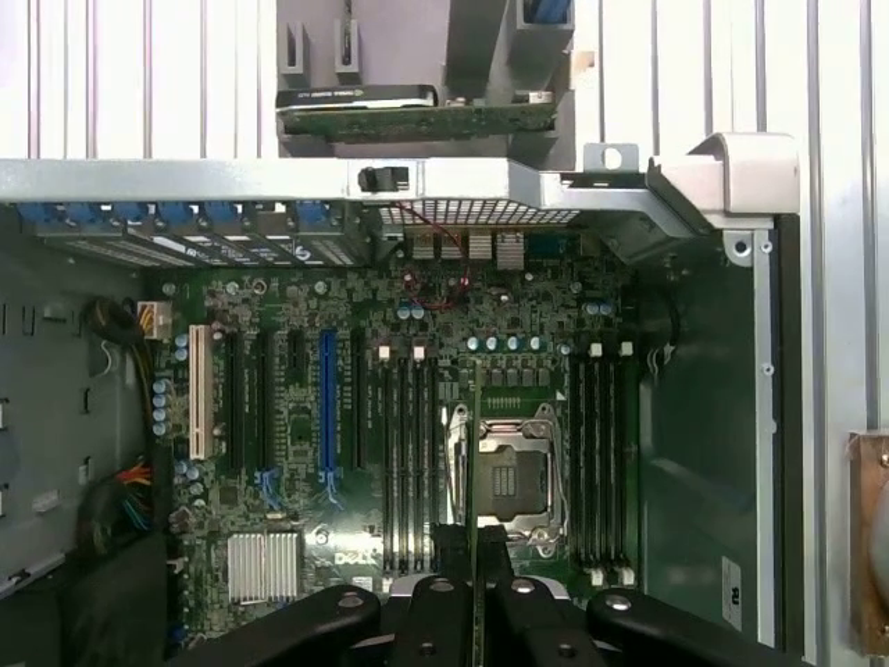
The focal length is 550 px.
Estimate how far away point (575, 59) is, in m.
0.264
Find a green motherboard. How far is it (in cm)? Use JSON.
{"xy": [343, 375], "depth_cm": 36.3}
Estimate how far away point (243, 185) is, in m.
0.213
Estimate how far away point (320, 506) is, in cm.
36.1
